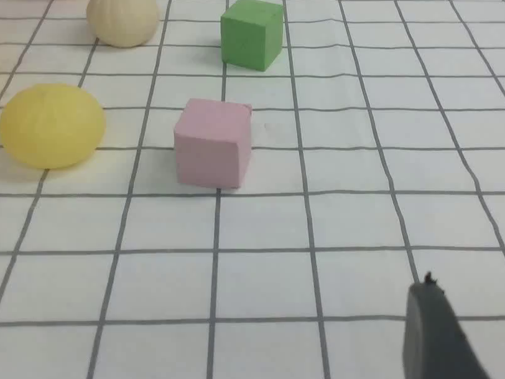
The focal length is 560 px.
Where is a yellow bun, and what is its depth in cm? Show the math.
Location: (52, 122)
Edge pixels: (52, 83), (52, 168)
Span in pixels = 168 - 83 = 85 px
Physical span ~ 4.6 cm
Depth = focal length * physical span / span in pixels = 560 * 4.6 / 85 = 30.3 cm
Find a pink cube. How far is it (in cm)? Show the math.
Location: (213, 127)
Edge pixels: (210, 186), (214, 101)
Span in pixels = sqrt((214 - 210)**2 + (186 - 101)**2) = 85 px
Physical span ~ 4.6 cm
Depth = focal length * physical span / span in pixels = 560 * 4.6 / 85 = 30.3 cm
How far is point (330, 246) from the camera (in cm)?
27.8
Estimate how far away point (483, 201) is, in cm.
30.3
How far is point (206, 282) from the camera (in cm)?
26.2
